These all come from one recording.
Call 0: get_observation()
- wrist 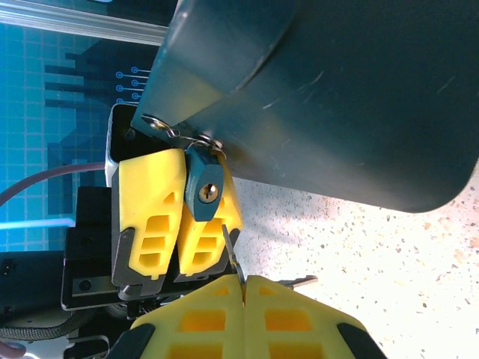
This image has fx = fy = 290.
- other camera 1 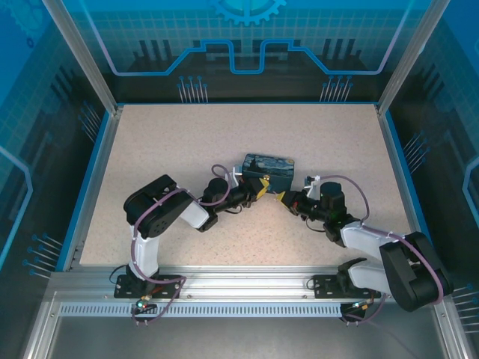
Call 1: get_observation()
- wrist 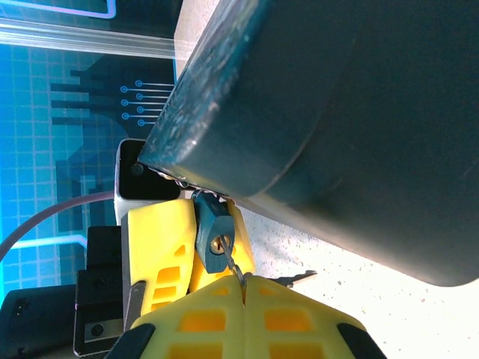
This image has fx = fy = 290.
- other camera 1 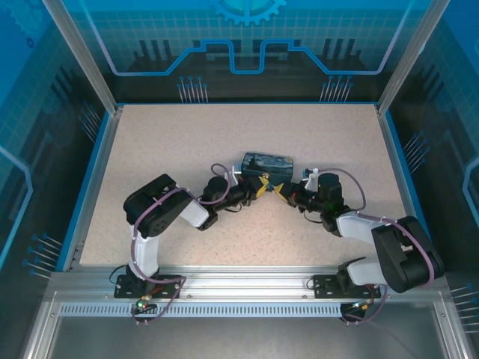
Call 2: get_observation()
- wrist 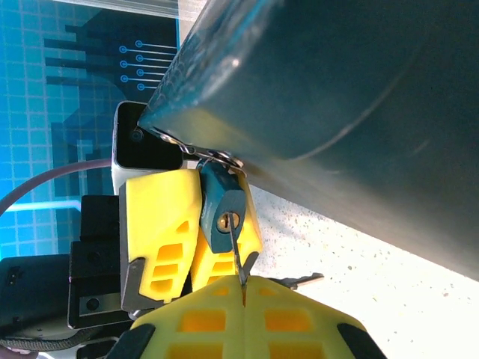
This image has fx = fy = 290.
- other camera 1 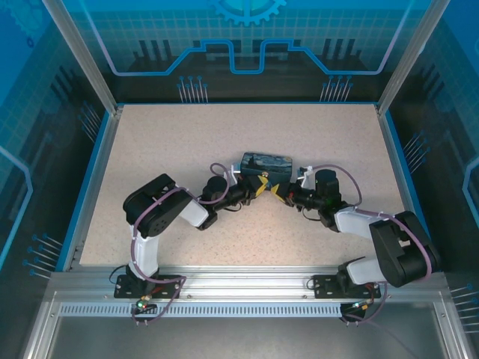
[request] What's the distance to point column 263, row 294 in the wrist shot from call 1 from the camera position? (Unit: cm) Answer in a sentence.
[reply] Point column 263, row 294 in the wrist shot from call 1 is at a depth of 7.8 cm.
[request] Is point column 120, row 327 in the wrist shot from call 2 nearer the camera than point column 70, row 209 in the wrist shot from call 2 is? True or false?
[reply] True
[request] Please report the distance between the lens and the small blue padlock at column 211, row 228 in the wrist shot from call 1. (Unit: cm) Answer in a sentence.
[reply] Along the camera's viewing axis, the small blue padlock at column 211, row 228 in the wrist shot from call 1 is 10.9 cm out.
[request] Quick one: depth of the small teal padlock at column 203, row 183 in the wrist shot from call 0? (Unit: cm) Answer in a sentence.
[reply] From the look of it, the small teal padlock at column 203, row 183 in the wrist shot from call 0 is 11.5 cm from the camera.
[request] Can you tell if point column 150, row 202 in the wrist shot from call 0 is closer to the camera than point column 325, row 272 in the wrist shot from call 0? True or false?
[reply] True
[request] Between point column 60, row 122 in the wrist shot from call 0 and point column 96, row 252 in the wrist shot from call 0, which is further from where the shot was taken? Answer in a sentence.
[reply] From the camera's viewpoint, the farther of point column 96, row 252 in the wrist shot from call 0 and point column 60, row 122 in the wrist shot from call 0 is point column 60, row 122 in the wrist shot from call 0.
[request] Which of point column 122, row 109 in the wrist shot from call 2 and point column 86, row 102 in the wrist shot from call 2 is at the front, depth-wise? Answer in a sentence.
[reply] Comparing point column 122, row 109 in the wrist shot from call 2 and point column 86, row 102 in the wrist shot from call 2, the smaller distance from the camera belongs to point column 122, row 109 in the wrist shot from call 2.
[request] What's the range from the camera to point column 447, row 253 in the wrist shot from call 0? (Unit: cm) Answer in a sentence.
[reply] The distance from the camera to point column 447, row 253 in the wrist shot from call 0 is 12.7 cm.
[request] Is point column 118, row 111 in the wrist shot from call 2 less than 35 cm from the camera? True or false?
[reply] True
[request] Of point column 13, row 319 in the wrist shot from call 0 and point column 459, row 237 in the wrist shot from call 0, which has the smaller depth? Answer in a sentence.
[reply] Between point column 13, row 319 in the wrist shot from call 0 and point column 459, row 237 in the wrist shot from call 0, the one more in the foreground is point column 459, row 237 in the wrist shot from call 0.
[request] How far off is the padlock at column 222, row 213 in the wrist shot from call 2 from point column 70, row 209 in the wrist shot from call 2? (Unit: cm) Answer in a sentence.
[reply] The distance from point column 70, row 209 in the wrist shot from call 2 to the padlock at column 222, row 213 in the wrist shot from call 2 is 71.8 cm.
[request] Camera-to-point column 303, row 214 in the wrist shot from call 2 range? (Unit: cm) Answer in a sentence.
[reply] The distance between the camera and point column 303, row 214 in the wrist shot from call 2 comes out to 24.0 cm.
